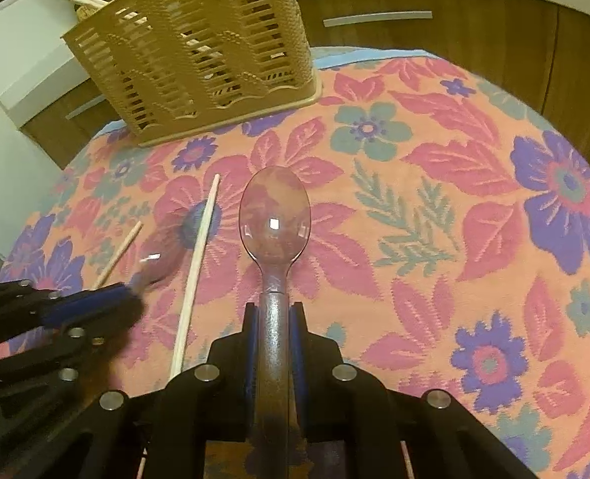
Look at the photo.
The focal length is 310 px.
<question>What's the camera's distance to the spot at (193, 294)?
a) 16.3 cm
b) 113.9 cm
c) 31.1 cm
d) 59.6 cm</question>
<answer>a)</answer>
<question>How much is the distance from the spot at (317, 218) to the spot at (138, 330)?
a) 6.3 cm
b) 12.6 cm
c) 3.1 cm</question>
<answer>b)</answer>
<question>Depth difference? the spot at (58, 248) vs. the spot at (488, 226).
a) 15.3 cm
b) 7.8 cm</question>
<answer>b)</answer>
<question>Need depth of the spot at (317, 218) from the camera.
a) 10.8 cm
b) 17.4 cm</question>
<answer>b)</answer>
<question>How long would a straight line from the spot at (488, 226) to the spot at (193, 294) be?
a) 16.9 cm
b) 31.2 cm
c) 9.1 cm</question>
<answer>a)</answer>
